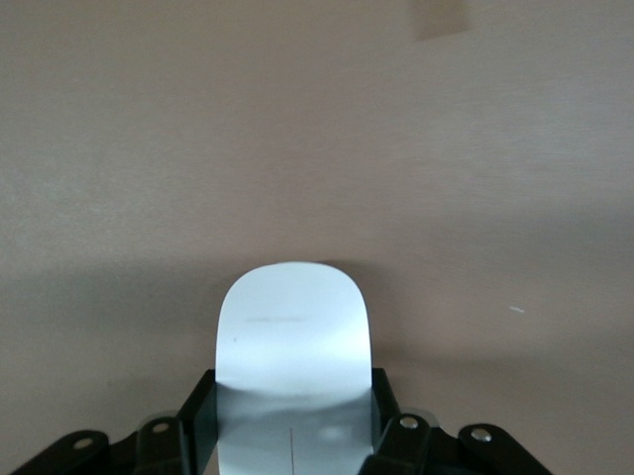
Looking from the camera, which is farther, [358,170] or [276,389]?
[358,170]

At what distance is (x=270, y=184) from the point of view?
0.546ft

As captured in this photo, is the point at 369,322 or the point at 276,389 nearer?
the point at 276,389

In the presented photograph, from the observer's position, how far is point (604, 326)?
0.16 m

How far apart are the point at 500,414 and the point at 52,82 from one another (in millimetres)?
247

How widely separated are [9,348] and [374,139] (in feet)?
0.64

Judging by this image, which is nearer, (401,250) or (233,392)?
(233,392)

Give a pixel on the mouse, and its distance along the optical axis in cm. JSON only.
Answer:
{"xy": [292, 332], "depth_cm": 14.1}

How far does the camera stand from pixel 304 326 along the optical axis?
0.14m

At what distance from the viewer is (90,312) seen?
0.573ft

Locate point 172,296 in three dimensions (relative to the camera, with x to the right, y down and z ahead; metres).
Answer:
(-0.066, 0.025, 0.172)

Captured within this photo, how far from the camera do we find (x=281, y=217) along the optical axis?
167mm

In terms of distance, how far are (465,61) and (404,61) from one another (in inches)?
0.98

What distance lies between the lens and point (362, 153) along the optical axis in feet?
0.54

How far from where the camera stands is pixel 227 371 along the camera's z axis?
141 millimetres

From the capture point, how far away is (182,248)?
0.559 feet

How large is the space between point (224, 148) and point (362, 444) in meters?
0.13

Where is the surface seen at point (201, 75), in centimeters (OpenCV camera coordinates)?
(-5.1, -7.2, 16.5)
